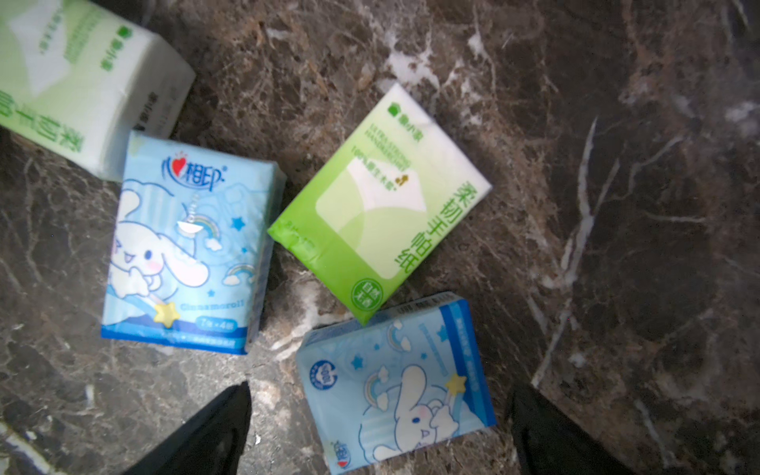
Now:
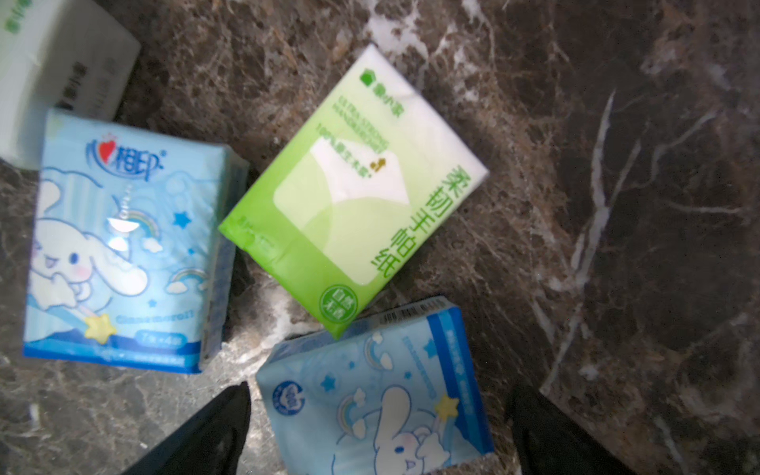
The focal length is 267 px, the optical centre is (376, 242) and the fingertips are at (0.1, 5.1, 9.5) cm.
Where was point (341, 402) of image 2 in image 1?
[367, 378]
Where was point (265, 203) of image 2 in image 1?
[308, 210]
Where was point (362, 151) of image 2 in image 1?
[389, 169]
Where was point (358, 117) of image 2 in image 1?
[386, 141]
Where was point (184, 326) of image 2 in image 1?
[236, 313]
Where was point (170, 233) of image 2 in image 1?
[228, 234]
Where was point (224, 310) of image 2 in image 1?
[262, 302]
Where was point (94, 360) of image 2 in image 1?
[159, 341]
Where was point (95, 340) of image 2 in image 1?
[162, 324]
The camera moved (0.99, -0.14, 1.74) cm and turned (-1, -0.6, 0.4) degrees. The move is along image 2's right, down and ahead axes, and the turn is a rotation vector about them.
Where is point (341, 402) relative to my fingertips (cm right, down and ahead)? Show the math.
Match in image 1: (367, 378)
Lens distortion: small
Without the rotation = (367, 378) rotated by (1, 0.6, -0.4) degrees = (371, 372)
Parallax in x = 371 - 341 = 30 px
Pixels from centre = 371 - 376 = -5 px
Depth = (focal length × move right - pixels from centre × move ahead) / parallax = (267 × 0.99 - (-5) × 1.74) / 30 = (264.33 - (-8.7)) / 30 = 273.03 / 30 = 9.1 cm
Right of the camera ≈ -1.2 cm
Down from the camera ≈ 5.1 cm
Offset = (right, down, depth) - fingertips = (-1.2, 5.1, 9.1) - (0.1, 5.1, 9.5) = (-1.3, 0.0, -0.4) cm
Between the fingers? yes
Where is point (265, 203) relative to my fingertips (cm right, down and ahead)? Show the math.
Match in image 1: (308, 210)
Lens distortion: small
Without the rotation = (308, 210) rotated by (1, 0.6, -0.4) degrees = (311, 206)
Parallax in x = 311 - 265 = 46 px
Pixels from centre = 311 - 376 = -65 px
Depth = (focal length × move right - pixels from centre × move ahead) / parallax = (267 × 0.99 - (-65) × 1.74) / 46 = (264.33 - (-113.1)) / 46 = 377.43 / 46 = 8.2 cm
Right of the camera = (x - centre x) × depth / focal length = (265 - 376) × 8.2 / 267 = -3.4 cm
Down from the camera = (y - centre y) × depth / focal length = (203 - 242) × 8.2 / 267 = -1.2 cm
Offset = (right, down, depth) - fingertips = (-3.4, -1.2, 8.2) - (0.1, 5.1, 9.5) = (-3.5, -6.3, -1.3) cm
Between the fingers? no
